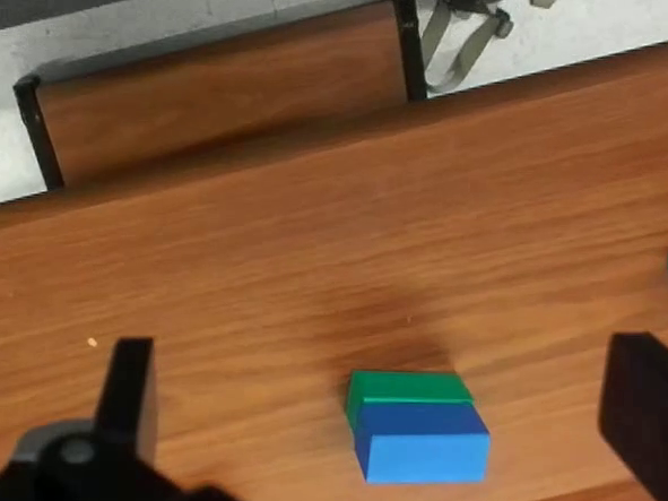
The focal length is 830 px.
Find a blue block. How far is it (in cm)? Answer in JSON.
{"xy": [424, 455], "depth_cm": 42.3}
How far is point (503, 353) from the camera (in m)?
0.462
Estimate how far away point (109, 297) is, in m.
0.431
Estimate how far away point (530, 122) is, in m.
0.410
